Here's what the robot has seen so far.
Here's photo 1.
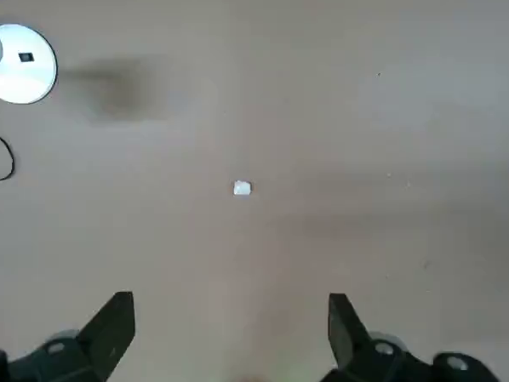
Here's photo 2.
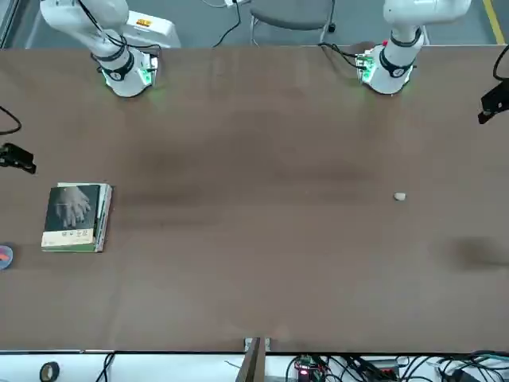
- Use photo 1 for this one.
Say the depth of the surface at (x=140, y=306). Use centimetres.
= 68.3
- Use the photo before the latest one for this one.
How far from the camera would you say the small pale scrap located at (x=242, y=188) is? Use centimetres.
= 63.9
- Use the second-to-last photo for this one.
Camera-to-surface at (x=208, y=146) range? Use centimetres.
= 63.6
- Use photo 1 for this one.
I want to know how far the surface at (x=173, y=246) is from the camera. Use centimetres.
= 66.5
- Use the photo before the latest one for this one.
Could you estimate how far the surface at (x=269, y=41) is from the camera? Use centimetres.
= 60.9
